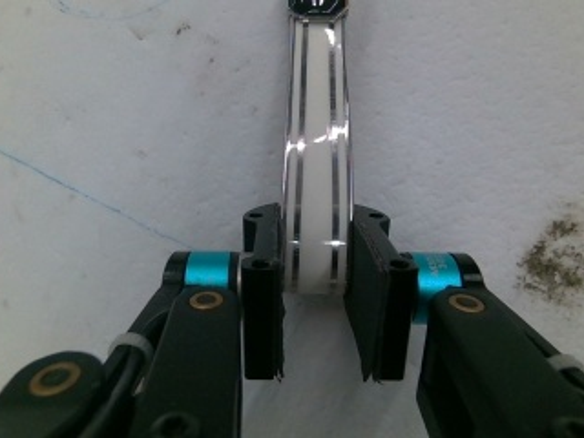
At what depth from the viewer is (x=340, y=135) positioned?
0.298 ft

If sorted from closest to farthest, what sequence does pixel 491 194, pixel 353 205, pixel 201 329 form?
1. pixel 201 329
2. pixel 353 205
3. pixel 491 194

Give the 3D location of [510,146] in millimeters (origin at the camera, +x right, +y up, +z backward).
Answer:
(59, 20, -110)

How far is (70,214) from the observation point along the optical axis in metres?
0.125

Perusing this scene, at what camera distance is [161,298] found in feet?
0.233

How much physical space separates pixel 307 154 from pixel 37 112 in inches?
3.92

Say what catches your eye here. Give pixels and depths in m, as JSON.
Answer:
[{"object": "handle", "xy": [316, 183], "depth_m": 0.088}]

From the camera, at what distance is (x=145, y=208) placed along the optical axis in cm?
12.2

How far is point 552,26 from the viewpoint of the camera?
110 millimetres

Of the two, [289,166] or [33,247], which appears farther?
[33,247]

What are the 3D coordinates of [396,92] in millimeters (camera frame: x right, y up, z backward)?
(30, 36, -114)

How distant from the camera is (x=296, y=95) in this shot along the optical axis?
9.3 cm

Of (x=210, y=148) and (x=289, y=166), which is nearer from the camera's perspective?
(x=289, y=166)

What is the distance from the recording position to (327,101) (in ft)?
0.302

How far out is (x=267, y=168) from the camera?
118mm

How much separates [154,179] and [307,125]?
0.187 feet

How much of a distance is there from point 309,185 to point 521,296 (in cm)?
6.7

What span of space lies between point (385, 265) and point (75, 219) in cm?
10.3
